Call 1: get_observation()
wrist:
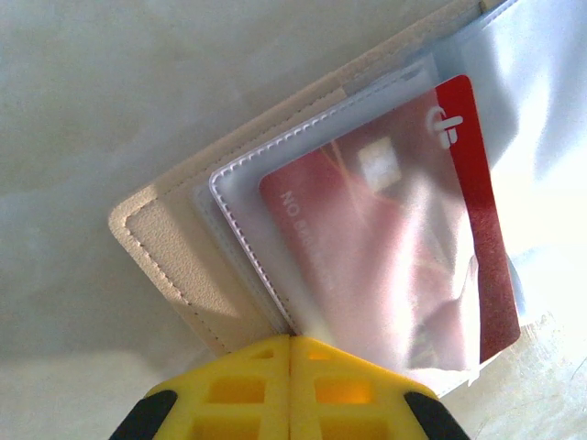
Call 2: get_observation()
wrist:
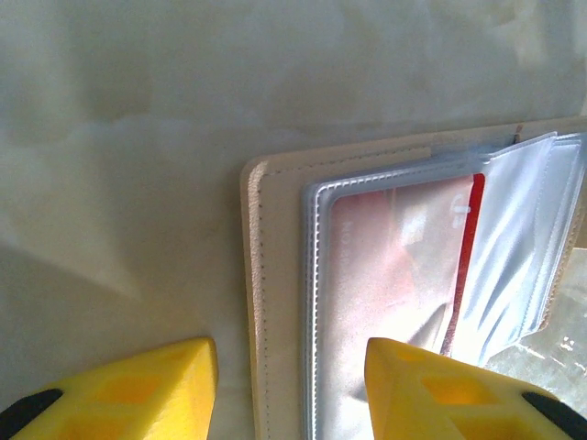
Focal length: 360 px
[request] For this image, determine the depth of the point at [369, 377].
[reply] 9.1 centimeters
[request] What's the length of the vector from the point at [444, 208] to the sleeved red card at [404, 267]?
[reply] 1.9 centimeters
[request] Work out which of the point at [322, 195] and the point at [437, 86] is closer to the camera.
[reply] The point at [322, 195]
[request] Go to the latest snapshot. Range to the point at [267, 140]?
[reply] 8.0 centimeters
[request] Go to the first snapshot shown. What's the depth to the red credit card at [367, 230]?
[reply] 8.7 centimeters
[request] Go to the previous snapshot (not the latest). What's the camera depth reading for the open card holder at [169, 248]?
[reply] 8.3 centimeters
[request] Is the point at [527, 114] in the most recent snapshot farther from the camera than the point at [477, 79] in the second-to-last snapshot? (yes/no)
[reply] Yes
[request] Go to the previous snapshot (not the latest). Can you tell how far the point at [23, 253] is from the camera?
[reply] 7.5 centimeters
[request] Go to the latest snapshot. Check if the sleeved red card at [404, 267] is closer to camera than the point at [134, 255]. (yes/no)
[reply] No
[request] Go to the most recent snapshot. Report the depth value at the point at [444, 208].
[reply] 9.7 centimeters
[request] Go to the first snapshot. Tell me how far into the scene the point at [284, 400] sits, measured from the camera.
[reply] 6.2 centimeters
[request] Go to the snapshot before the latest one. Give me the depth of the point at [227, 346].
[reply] 9.3 centimeters
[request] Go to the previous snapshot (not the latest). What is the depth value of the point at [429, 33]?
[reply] 8.9 centimeters
